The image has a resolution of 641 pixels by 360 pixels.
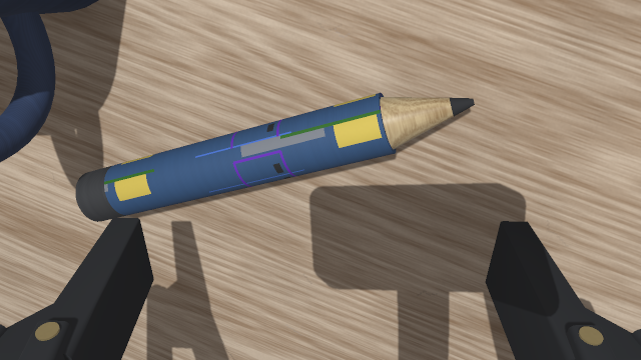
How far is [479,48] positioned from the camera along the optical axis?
140 mm

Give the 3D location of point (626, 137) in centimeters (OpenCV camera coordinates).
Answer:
(8.6, -1.2, 14.0)

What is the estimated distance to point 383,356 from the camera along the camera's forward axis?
18.6cm

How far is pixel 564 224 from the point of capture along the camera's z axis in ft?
0.501

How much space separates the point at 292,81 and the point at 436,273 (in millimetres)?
80

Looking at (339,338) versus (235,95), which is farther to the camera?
(339,338)

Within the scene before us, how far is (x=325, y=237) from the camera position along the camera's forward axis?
0.173 meters

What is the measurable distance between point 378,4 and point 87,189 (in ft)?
0.365

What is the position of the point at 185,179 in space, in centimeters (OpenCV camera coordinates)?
(-4.2, 0.0, 15.6)

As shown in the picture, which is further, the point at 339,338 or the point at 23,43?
the point at 339,338

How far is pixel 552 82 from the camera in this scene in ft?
0.456

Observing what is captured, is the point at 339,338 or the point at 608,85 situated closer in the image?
the point at 608,85

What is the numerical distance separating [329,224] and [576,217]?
7.7cm

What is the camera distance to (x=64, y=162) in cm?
18.6

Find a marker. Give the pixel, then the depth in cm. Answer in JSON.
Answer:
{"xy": [263, 154], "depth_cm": 14.7}

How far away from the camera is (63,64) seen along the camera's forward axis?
0.561 feet

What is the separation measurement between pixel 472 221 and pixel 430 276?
25 mm

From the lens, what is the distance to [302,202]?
0.558 ft
